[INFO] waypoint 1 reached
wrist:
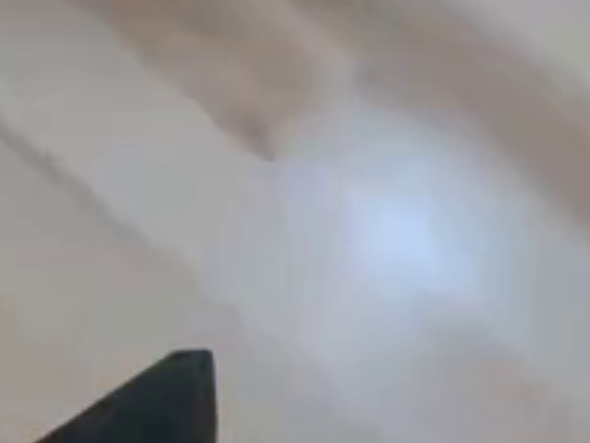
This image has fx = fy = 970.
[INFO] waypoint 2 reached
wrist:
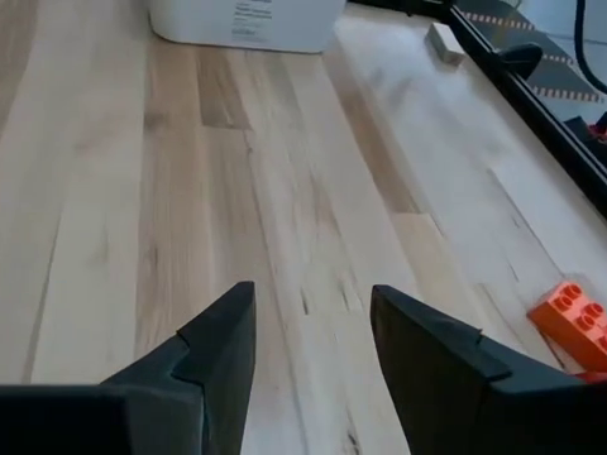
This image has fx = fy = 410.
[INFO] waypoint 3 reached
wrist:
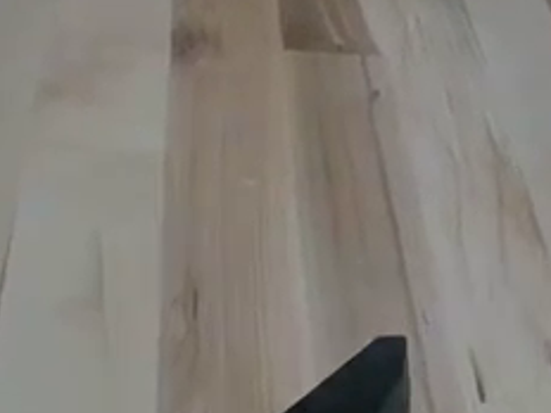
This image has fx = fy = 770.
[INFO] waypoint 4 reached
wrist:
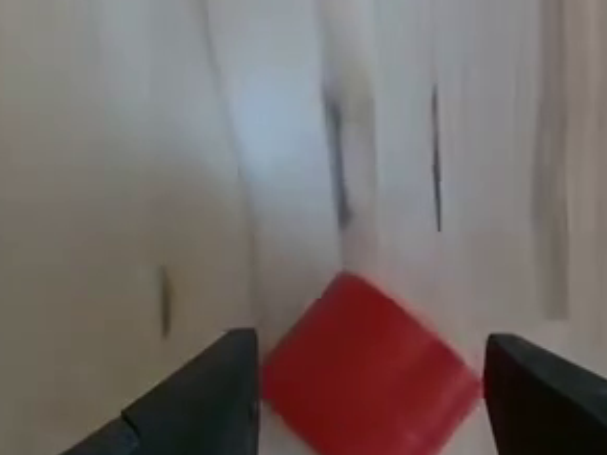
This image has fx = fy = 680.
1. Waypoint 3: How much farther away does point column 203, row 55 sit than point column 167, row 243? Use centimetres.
About 6.1cm.
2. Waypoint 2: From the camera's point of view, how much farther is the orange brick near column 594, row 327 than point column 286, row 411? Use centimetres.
Estimated 7.0cm.
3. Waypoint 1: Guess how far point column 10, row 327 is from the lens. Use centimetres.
Close to 29.0cm.
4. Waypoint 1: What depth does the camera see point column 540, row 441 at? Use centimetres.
The camera is 27.3cm from point column 540, row 441.
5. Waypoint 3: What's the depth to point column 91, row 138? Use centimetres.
Roughly 28.5cm from the viewpoint.
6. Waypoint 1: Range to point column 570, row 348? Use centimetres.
28.0cm, roughly.
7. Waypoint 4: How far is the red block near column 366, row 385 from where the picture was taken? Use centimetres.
I'd estimate 12.1cm.
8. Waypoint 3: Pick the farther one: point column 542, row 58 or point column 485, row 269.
Point column 542, row 58 is further.
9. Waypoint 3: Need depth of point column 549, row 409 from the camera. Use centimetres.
Approximately 22.2cm.
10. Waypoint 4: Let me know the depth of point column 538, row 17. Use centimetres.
Maybe 15.0cm.
